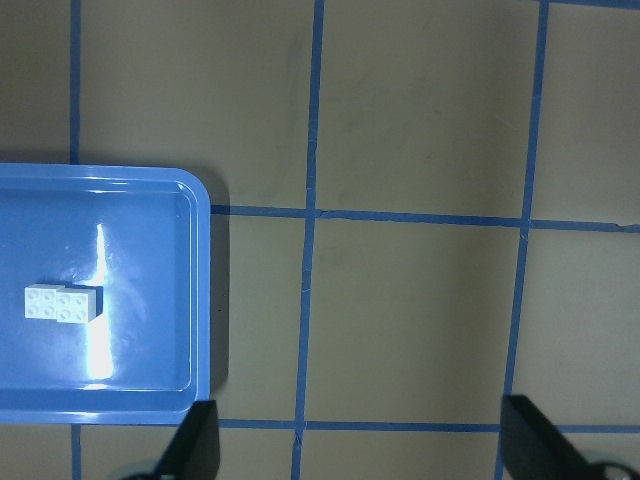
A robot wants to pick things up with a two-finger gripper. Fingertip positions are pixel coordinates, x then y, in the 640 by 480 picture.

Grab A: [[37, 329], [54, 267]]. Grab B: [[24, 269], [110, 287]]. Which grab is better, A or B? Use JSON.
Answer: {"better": "A", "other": "slips"}

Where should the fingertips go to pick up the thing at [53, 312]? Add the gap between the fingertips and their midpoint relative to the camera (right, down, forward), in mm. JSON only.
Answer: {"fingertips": [[63, 326], [66, 275]], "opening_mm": 55, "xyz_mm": [-270, 63, 487]}

